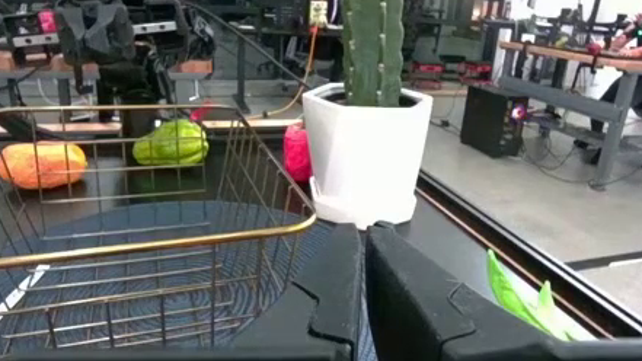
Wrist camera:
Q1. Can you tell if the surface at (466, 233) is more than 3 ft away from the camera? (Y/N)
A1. N.

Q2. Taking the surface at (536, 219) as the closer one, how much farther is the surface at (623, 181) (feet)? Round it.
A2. About 2 ft.

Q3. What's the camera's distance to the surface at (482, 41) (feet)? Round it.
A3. About 17 ft.

